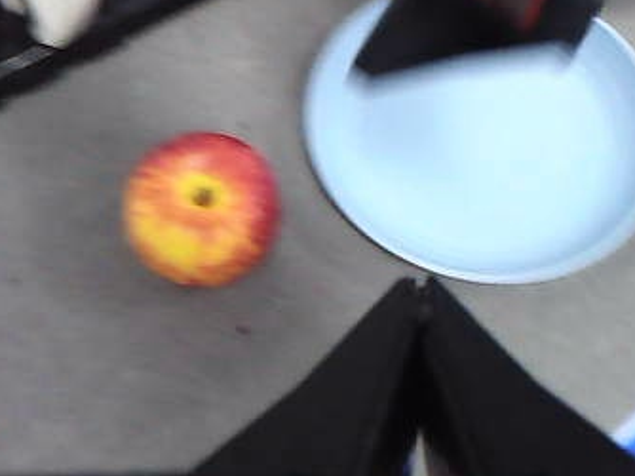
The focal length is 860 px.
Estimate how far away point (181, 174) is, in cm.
41.8
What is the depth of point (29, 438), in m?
0.41
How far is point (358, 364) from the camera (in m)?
0.10
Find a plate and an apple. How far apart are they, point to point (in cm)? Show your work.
Plate: pixel (510, 166), depth ~ 48.3 cm
Apple: pixel (202, 204), depth ~ 41.3 cm
Gap in the image plane ~ 15.6 cm
Depth gap = 48.3 - 41.3 = 7.0 cm
Straight-line distance = sqrt(gap in the image plane**2 + depth gap**2) = sqrt(15.6**2 + 7.0**2) = 17.1 cm
